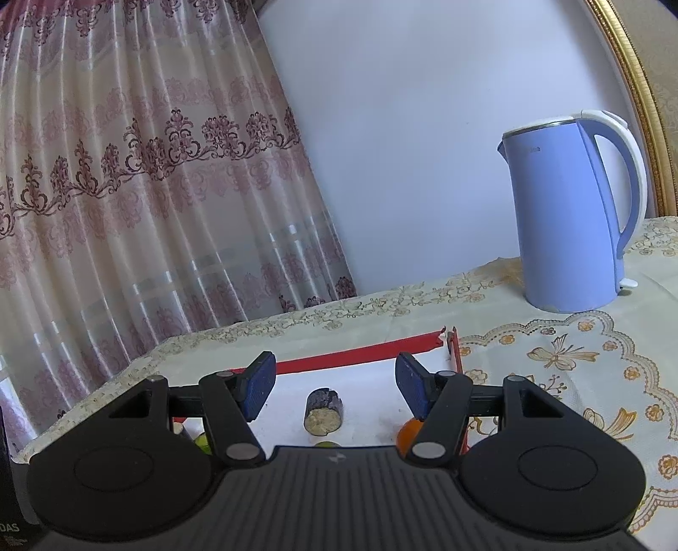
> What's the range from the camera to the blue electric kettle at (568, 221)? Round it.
29 cm.
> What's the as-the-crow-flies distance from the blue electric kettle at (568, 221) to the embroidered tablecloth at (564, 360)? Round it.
16 cm.
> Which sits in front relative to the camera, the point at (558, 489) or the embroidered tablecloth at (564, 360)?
The point at (558, 489).
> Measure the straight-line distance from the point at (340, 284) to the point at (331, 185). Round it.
44 cm.
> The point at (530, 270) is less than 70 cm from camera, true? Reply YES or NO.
YES.
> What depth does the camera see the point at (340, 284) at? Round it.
145 cm.
